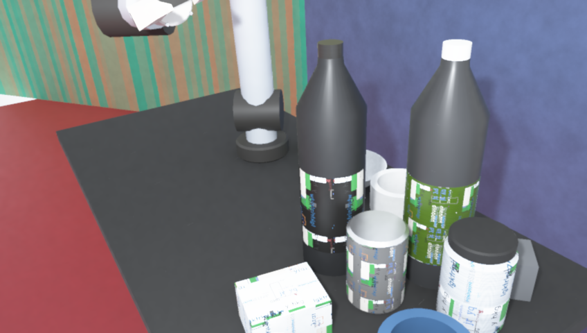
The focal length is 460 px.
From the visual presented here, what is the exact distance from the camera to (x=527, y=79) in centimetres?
89.0

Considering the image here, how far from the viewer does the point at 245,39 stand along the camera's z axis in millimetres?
842

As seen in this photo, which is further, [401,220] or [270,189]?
[270,189]

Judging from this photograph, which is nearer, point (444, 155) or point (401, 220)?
point (444, 155)

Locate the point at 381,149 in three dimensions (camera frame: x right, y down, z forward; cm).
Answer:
(25.7, -4.9, 132.8)

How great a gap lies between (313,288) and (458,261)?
166 mm

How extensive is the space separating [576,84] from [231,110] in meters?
0.796

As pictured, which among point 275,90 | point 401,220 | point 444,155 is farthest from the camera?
point 275,90

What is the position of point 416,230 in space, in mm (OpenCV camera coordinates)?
(155, 81, 576)

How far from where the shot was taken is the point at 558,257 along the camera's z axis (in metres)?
0.644

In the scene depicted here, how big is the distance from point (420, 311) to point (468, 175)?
162mm

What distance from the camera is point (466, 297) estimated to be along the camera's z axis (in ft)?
1.645

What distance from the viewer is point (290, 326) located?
1.680ft

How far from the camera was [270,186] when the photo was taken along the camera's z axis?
863 millimetres

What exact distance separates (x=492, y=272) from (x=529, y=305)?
13.9cm

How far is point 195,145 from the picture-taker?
1.047m

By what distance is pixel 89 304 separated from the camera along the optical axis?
1892 mm

